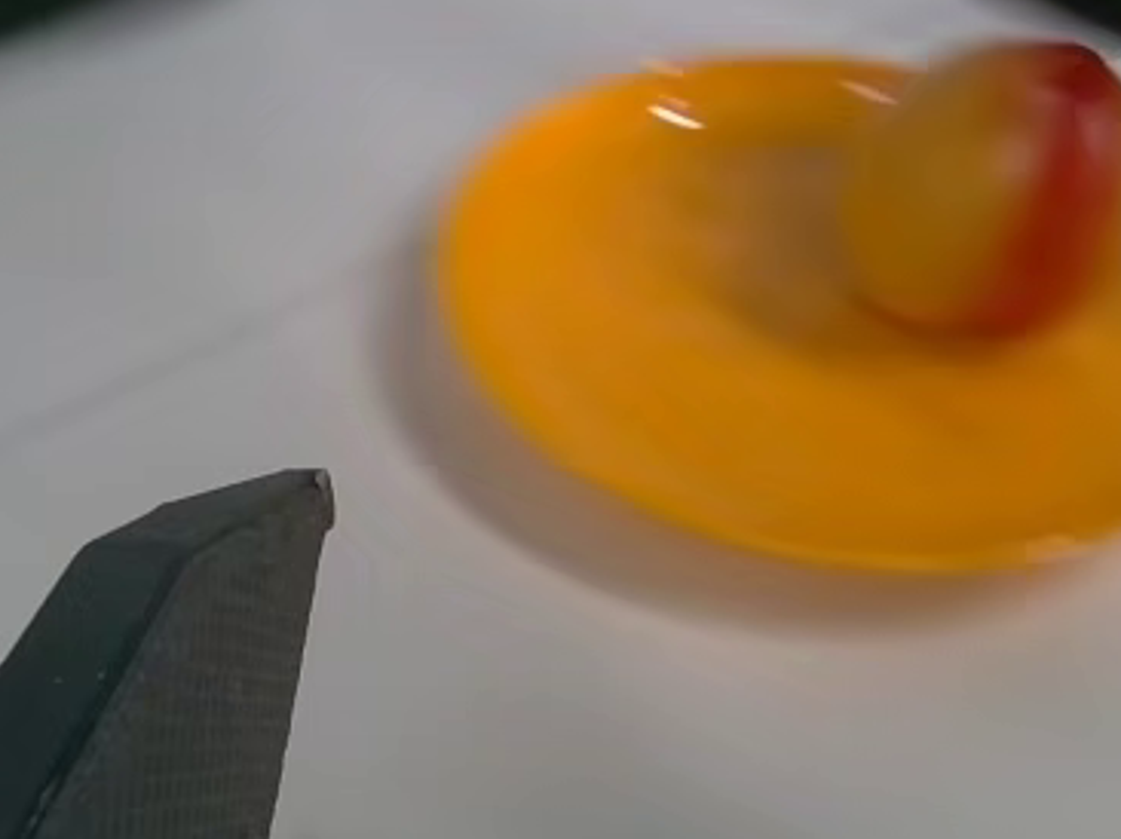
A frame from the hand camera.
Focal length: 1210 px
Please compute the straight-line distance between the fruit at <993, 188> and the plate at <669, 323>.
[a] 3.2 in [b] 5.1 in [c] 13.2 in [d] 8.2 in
a
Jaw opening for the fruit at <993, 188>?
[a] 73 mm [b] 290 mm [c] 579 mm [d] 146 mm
a
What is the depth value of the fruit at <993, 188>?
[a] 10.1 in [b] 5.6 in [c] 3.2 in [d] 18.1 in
a
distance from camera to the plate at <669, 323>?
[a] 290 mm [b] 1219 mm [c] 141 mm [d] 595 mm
a
